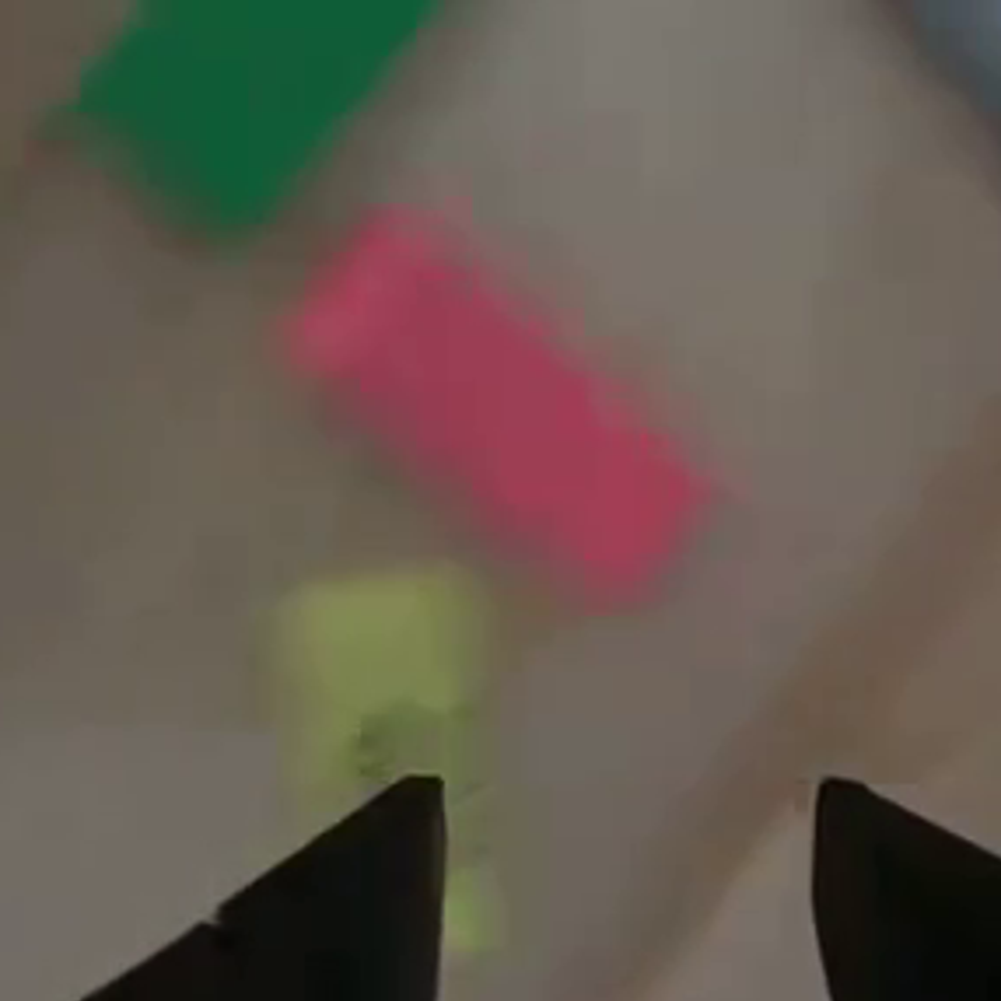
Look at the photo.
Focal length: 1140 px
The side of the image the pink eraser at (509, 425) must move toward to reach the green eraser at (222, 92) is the left.
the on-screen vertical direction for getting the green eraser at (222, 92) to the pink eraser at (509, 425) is down
